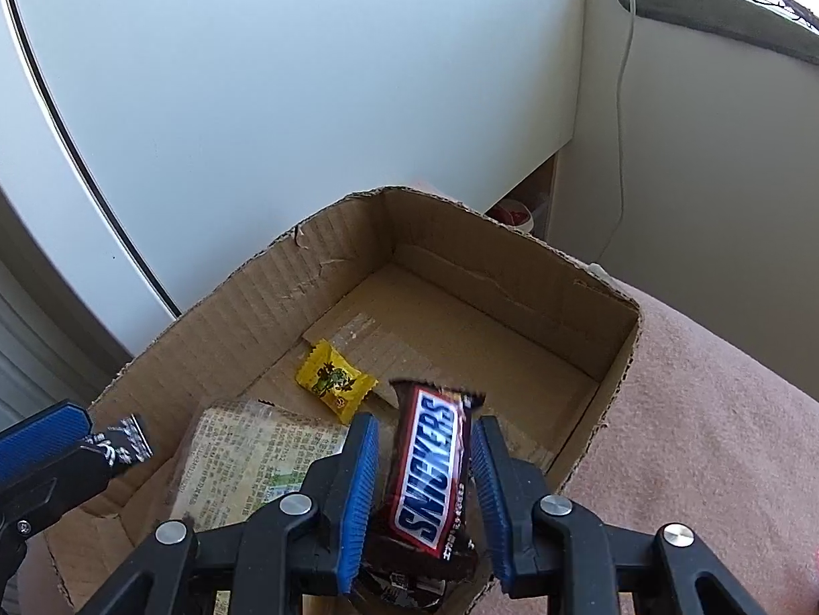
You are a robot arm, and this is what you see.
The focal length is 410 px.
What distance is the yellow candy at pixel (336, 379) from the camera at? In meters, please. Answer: ~0.205 meters
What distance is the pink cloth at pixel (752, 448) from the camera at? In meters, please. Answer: ~0.165 meters
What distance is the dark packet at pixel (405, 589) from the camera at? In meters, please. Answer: ~0.140 meters
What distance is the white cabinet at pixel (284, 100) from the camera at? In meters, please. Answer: ~0.223 meters
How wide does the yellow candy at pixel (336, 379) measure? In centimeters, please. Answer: ~2.4 centimeters
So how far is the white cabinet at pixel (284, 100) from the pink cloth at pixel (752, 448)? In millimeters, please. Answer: ~345 millimeters
